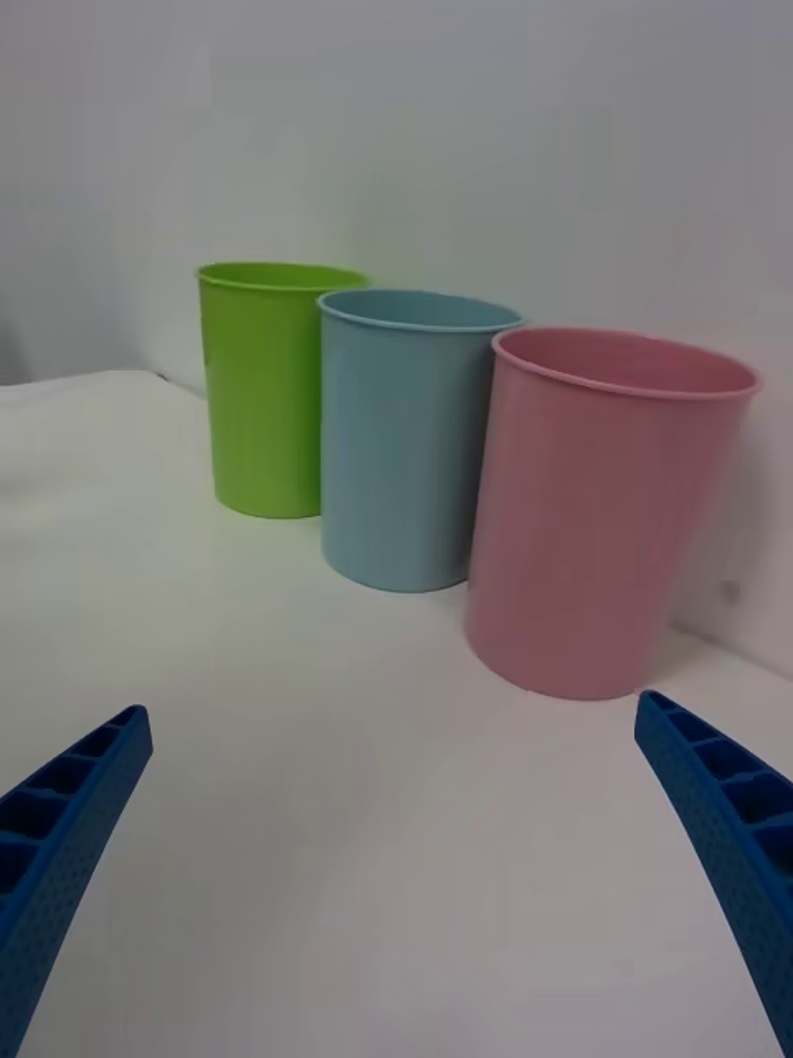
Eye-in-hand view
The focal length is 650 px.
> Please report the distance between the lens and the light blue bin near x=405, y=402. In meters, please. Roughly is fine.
about 0.47 m
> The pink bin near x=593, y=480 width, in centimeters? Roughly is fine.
about 14 cm
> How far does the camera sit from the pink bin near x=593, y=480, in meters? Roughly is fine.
about 0.37 m
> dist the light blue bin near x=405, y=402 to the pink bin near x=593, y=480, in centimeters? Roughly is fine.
about 16 cm
